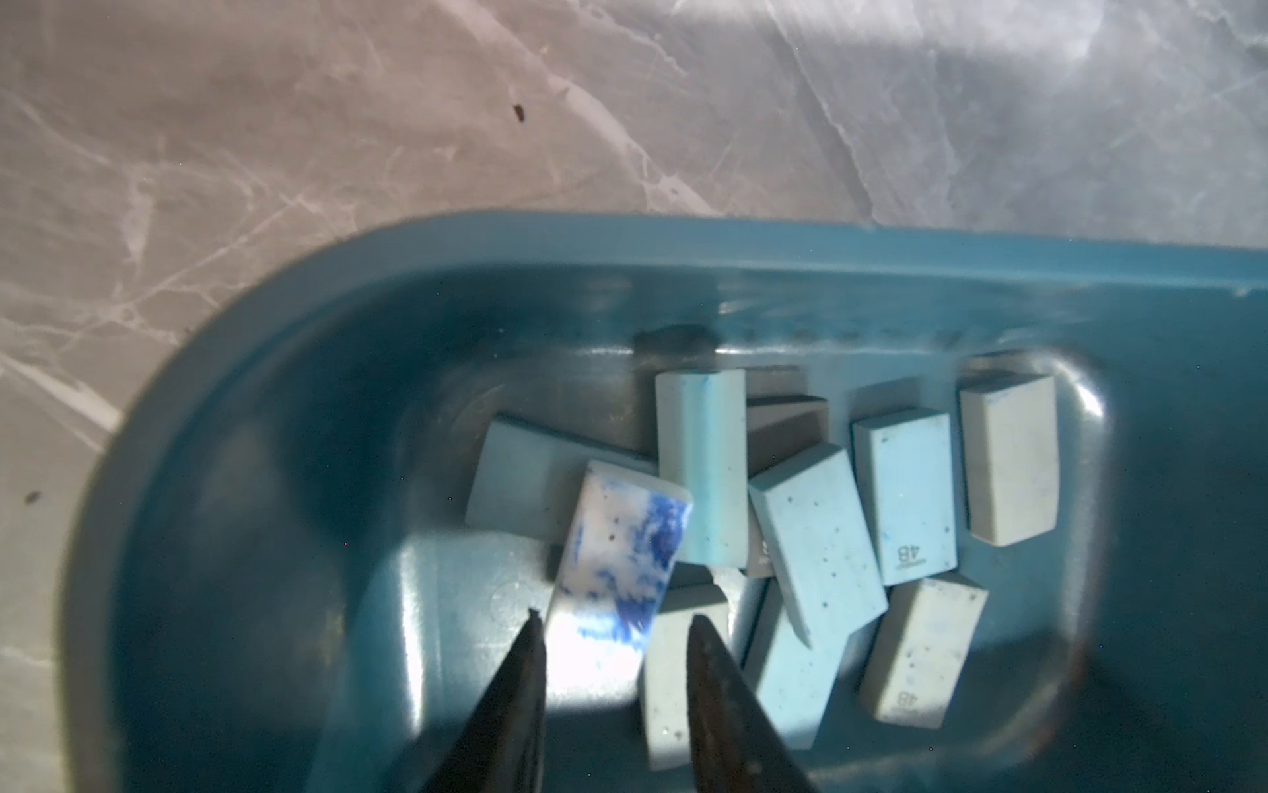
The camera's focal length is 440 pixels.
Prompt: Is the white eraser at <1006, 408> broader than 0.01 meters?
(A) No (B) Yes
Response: (B) Yes

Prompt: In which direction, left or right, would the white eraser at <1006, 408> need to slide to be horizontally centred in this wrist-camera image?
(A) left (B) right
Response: (A) left

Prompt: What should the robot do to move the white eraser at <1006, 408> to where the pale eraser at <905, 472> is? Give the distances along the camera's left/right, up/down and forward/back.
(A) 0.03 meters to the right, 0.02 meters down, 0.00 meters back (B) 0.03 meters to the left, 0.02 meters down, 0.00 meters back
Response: (B) 0.03 meters to the left, 0.02 meters down, 0.00 meters back

